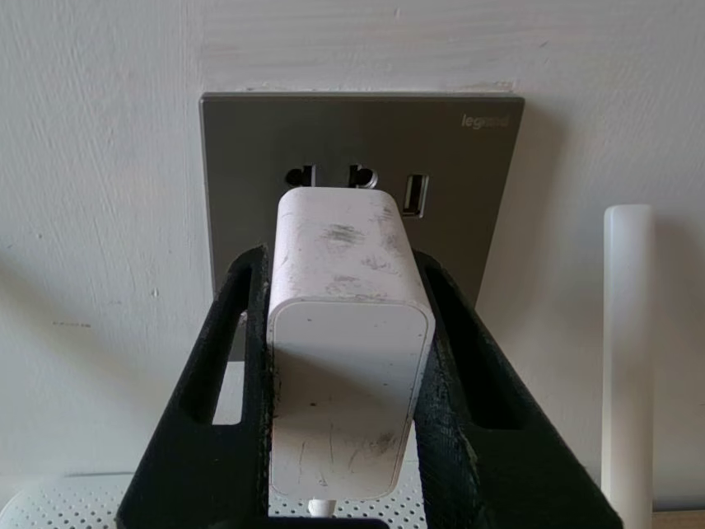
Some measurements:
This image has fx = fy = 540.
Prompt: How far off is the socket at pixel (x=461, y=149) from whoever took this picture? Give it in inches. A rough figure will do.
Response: 6 in, roughly.

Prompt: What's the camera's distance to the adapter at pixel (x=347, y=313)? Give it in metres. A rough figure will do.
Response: The camera is 0.09 m from the adapter at pixel (x=347, y=313).

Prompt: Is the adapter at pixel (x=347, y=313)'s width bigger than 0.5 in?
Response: yes

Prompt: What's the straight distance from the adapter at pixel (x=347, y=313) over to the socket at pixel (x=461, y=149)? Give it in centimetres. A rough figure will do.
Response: I'd say 8 cm.

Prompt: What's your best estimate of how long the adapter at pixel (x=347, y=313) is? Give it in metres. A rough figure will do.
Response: Best guess, 0.07 m.

